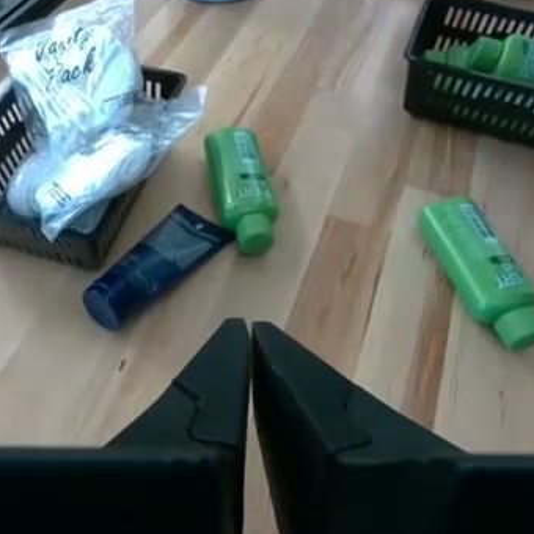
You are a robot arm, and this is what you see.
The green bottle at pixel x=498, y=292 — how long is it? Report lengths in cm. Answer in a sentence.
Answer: At its longest, the green bottle at pixel x=498, y=292 measures roughly 9.9 cm.
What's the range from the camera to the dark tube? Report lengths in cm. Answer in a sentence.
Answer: Along the camera's viewing axis, the dark tube is 32.4 cm out.
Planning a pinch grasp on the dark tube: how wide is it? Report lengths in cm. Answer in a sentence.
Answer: Edge to edge, the dark tube spans 3.5 cm.
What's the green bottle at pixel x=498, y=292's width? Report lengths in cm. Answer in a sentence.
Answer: Side to side, the width of the green bottle at pixel x=498, y=292 is about 3.7 cm.
